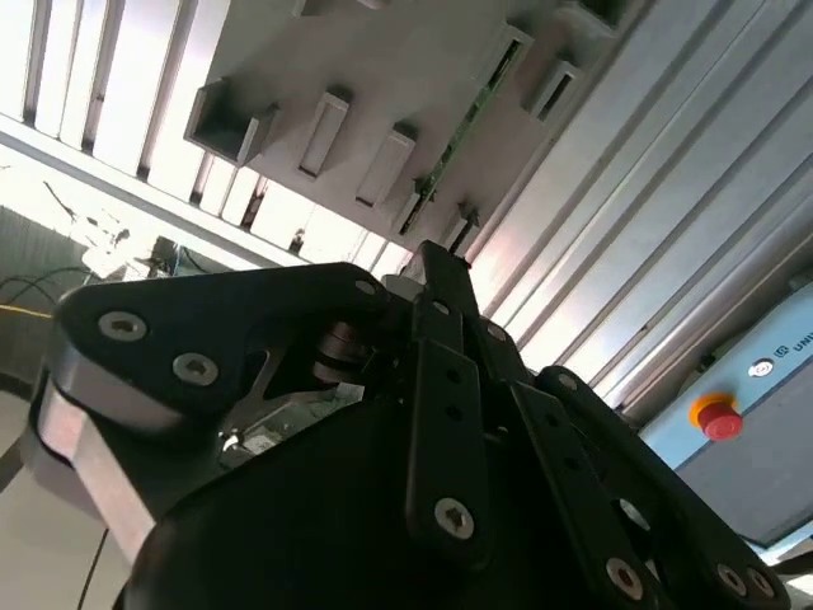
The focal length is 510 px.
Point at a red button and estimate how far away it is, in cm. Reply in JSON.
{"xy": [720, 422], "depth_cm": 37.8}
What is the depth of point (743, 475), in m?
0.444
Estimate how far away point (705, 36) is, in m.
0.298
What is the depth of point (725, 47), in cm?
30.0
